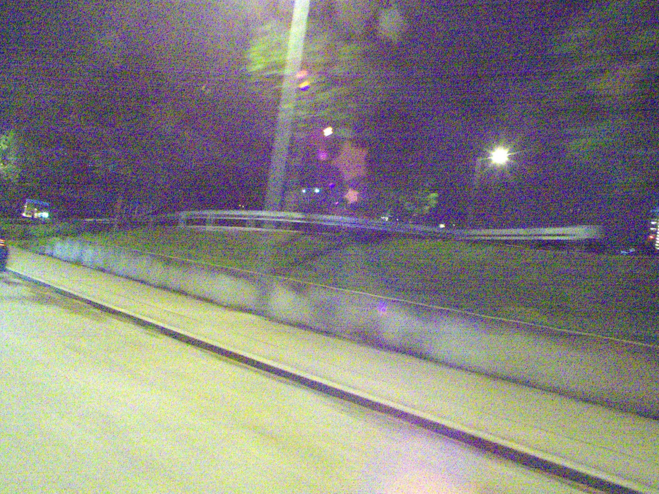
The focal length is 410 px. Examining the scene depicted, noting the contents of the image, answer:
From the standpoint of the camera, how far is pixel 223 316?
8.85 meters

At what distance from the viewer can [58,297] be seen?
31.2 ft

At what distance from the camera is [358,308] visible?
25.6ft

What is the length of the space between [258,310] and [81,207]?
69422 mm

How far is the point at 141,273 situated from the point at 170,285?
1.70m

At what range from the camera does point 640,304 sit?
20.6ft

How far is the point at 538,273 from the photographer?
8.08 meters

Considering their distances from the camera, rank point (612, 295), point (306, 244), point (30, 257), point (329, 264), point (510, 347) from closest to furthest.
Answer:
1. point (510, 347)
2. point (612, 295)
3. point (329, 264)
4. point (306, 244)
5. point (30, 257)

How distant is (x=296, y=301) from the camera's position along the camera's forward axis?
28.8ft

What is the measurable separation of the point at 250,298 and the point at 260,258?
1600mm

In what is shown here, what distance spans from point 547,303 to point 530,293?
556mm

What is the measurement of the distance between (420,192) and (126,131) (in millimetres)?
23767

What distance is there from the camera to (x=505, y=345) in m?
6.24

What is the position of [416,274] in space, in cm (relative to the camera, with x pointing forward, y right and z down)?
(885, 192, 59)

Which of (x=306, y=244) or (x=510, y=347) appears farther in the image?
(x=306, y=244)

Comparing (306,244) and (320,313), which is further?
(306,244)

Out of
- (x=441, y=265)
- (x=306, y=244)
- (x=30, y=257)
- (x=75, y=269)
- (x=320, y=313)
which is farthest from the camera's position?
(x=30, y=257)

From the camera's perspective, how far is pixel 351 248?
11358mm

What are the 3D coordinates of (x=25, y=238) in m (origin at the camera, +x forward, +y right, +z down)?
(23.51, -16.87, -0.46)

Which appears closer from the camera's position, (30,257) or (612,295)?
(612,295)

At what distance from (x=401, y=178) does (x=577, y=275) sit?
46.0 ft

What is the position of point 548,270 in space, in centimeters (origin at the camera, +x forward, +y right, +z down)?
(826, 459, 47)

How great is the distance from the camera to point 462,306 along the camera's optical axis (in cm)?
690
